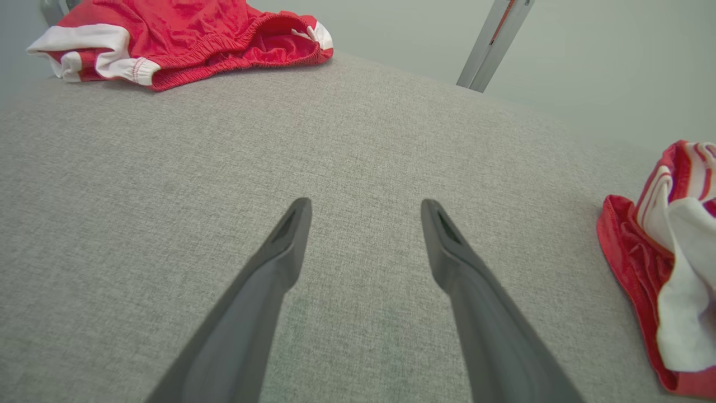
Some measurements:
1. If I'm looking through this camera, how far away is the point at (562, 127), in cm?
I'd estimate 36.6 cm.
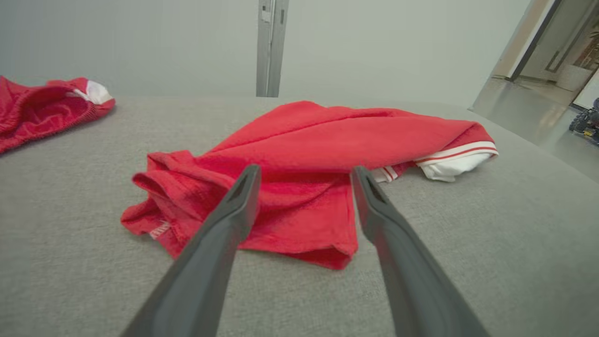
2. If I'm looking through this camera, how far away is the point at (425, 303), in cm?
I'd estimate 5.4 cm.
